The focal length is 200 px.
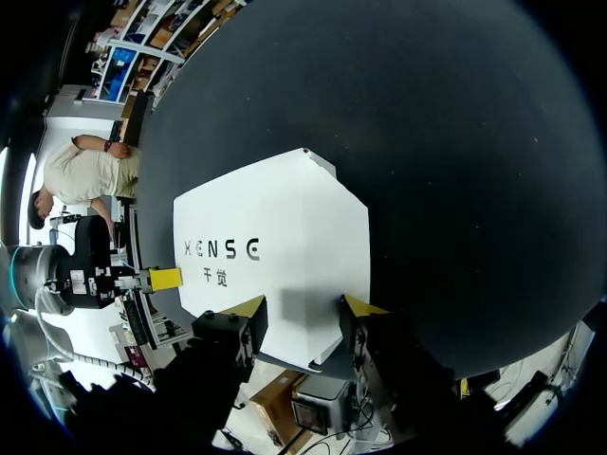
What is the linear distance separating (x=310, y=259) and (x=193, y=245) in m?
0.141

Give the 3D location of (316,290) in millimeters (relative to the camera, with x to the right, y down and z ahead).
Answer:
(6, 37, 116)

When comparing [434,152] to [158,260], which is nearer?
[434,152]

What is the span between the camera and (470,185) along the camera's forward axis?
9.4cm

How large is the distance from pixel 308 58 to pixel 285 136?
3.81 inches

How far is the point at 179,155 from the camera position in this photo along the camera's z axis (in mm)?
297

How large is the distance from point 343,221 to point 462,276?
0.295 feet

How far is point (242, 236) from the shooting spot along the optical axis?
0.466 feet

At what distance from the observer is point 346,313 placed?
97 mm

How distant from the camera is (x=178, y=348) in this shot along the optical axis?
7.392ft

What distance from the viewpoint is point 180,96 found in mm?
333

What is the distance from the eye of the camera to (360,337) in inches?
2.91

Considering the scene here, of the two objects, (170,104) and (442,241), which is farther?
(170,104)

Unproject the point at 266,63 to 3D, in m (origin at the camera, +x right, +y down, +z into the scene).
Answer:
(-0.048, -0.204, 0.183)

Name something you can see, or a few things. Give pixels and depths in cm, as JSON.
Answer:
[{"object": "box", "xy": [276, 246], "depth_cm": 12.5}]

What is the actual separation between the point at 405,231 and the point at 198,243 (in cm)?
18.5

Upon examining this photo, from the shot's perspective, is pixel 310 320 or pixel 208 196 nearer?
pixel 310 320

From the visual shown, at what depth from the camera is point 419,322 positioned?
4.43 inches
